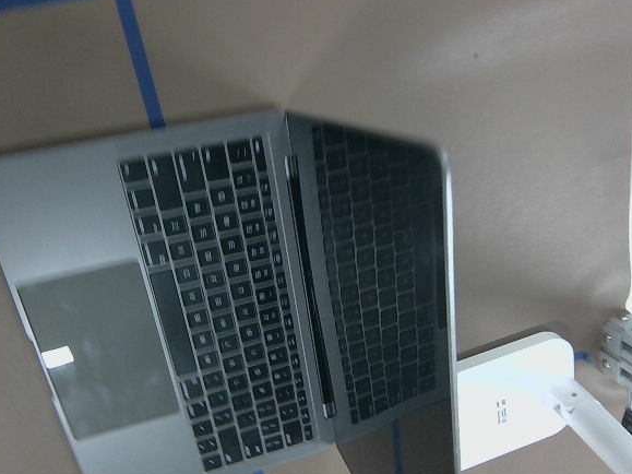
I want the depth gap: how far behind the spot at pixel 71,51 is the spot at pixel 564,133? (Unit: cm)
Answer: about 11.1 cm
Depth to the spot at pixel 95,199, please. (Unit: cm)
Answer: about 33.9 cm
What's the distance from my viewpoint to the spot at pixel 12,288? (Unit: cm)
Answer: about 34.4 cm
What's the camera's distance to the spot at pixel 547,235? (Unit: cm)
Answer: about 45.7 cm
